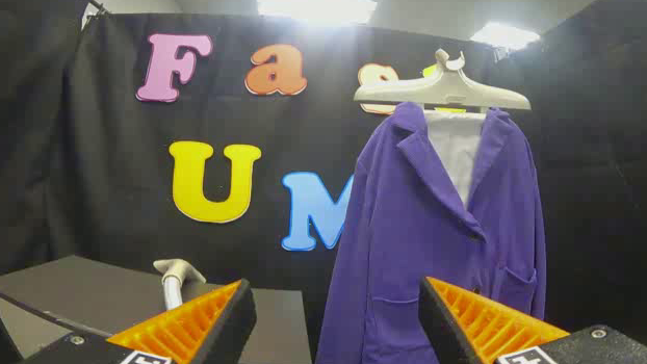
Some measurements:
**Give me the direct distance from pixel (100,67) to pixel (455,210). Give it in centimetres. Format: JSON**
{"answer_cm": 130.2}

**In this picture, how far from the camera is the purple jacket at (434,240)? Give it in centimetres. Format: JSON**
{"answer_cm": 56.6}

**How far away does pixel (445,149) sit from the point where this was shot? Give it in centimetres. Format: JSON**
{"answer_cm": 60.6}

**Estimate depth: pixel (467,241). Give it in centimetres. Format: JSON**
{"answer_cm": 56.0}

